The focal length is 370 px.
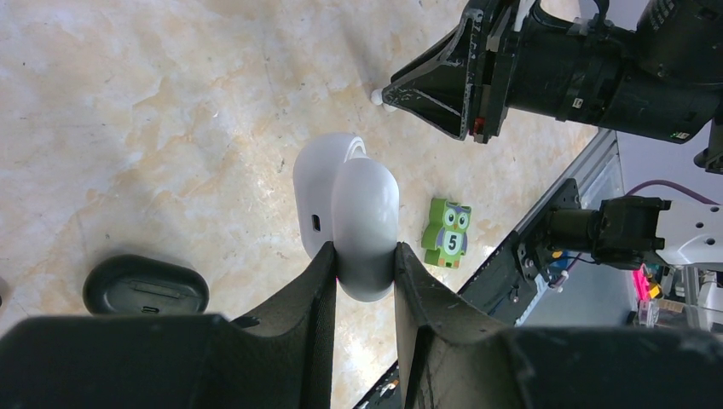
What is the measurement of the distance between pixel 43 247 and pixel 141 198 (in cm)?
5.4

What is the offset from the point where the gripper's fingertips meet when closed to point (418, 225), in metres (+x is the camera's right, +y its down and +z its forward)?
(0.052, 0.002, 0.234)

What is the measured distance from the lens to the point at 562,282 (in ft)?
1.92

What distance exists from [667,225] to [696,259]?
1.72 inches

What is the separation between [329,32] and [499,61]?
0.15 meters

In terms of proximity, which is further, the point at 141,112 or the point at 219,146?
the point at 219,146

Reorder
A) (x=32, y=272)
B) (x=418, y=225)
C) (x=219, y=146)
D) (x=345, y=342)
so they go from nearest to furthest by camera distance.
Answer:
(x=32, y=272), (x=219, y=146), (x=345, y=342), (x=418, y=225)

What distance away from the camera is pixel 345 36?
1.024ft

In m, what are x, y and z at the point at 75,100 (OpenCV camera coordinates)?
(-0.163, -0.058, 0.203)

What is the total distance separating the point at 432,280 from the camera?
0.337ft

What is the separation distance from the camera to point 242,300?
270 millimetres

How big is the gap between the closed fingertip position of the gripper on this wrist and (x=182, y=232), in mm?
153

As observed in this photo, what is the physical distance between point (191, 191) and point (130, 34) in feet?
0.33

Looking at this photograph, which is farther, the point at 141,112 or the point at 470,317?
the point at 141,112

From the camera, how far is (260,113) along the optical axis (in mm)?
270

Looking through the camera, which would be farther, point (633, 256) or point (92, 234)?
point (633, 256)

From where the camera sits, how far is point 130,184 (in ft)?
0.73

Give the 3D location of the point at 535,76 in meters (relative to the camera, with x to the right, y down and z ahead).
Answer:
(0.103, -0.079, 0.224)

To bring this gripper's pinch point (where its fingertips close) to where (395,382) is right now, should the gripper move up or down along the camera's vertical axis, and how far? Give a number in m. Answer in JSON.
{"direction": "down", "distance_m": 0.161}

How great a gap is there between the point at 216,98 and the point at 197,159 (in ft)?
0.14

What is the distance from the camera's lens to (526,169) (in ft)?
1.69

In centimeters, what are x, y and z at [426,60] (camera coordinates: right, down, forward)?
(4.6, -11.2, 28.6)

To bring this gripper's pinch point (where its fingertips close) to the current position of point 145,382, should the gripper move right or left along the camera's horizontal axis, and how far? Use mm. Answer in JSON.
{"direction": "left", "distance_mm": 18}

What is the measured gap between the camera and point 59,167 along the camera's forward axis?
0.20m

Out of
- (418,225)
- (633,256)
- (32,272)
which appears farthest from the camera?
(633,256)

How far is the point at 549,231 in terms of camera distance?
1.750 ft

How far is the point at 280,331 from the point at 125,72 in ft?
0.73
